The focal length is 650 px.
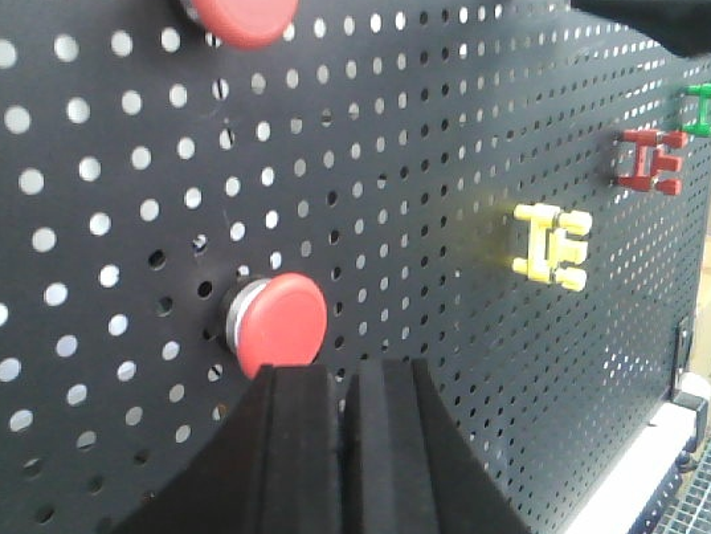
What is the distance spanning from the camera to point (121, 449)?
0.212 metres

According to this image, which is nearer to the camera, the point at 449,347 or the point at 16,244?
the point at 16,244

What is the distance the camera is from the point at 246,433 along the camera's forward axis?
3.44 inches

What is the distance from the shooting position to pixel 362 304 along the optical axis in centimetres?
29.3

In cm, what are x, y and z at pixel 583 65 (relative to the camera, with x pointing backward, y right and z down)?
(-41.0, 14.2, -12.6)

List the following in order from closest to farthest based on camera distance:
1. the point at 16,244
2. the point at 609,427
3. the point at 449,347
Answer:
the point at 16,244 → the point at 449,347 → the point at 609,427

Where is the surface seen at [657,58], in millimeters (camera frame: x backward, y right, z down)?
(-509, 233, -161)

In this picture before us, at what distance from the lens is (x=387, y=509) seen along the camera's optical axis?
0.252 ft

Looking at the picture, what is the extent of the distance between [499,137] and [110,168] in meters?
0.227

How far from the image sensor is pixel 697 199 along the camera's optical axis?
0.670 m

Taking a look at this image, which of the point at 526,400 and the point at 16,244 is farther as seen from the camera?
the point at 526,400

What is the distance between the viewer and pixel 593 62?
1.385ft

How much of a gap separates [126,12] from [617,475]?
0.609 metres

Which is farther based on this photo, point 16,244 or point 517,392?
point 517,392

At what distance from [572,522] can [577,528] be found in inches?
0.43

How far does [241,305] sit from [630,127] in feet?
1.259

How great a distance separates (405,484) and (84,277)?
0.140 meters

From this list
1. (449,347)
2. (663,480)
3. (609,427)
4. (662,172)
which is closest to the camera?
(449,347)

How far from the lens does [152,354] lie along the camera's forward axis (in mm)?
213

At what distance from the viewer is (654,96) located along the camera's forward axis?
0.521 m

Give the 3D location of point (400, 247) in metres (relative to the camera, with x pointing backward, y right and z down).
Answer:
(-0.306, 0.021, -0.009)

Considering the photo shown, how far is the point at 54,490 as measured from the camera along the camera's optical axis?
7.76 inches

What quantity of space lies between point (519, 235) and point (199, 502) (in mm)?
344
